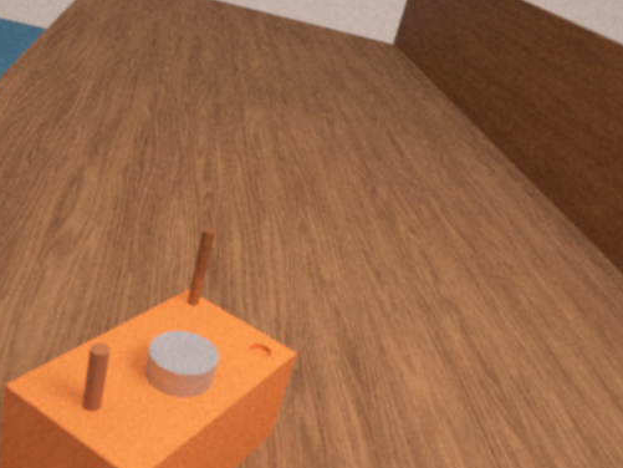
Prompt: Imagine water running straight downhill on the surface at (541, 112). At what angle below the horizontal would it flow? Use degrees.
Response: 90

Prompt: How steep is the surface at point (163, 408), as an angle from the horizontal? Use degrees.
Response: 0

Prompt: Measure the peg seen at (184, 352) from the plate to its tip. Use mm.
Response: 15

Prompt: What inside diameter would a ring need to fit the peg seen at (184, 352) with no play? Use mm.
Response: 36

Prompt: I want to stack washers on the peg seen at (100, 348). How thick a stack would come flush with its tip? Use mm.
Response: 34

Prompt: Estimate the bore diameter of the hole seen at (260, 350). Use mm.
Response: 13

